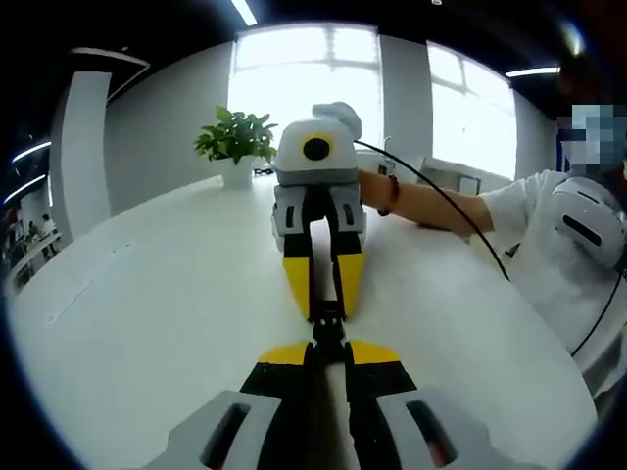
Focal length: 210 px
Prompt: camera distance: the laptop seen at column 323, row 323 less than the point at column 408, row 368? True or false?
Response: I don't see any laptop in this image.

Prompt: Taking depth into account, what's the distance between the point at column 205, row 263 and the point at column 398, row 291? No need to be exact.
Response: 22 cm.

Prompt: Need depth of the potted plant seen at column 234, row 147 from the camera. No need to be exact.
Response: 69 cm.

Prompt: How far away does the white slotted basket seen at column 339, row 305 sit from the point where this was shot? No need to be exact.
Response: This image doesn't seem to have a white slotted basket in it.

